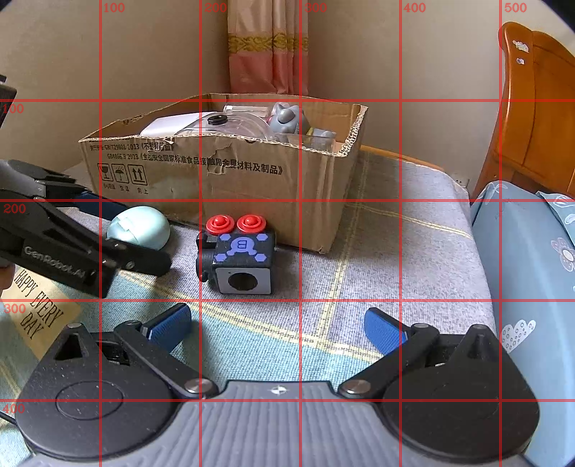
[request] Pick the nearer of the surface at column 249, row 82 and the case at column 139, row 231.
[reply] The case at column 139, row 231.
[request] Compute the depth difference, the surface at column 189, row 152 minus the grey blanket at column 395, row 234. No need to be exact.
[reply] About -5cm.
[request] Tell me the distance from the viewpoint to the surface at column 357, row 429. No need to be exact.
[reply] About 4cm.
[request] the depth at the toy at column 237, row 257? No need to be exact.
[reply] About 15cm.
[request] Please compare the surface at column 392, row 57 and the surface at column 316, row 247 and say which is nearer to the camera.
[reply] The surface at column 316, row 247.
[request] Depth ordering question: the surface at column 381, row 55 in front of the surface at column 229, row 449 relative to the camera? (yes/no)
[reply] No.
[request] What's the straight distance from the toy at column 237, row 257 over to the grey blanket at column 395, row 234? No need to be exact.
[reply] About 14cm.
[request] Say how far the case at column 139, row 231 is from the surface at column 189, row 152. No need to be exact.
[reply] About 7cm.
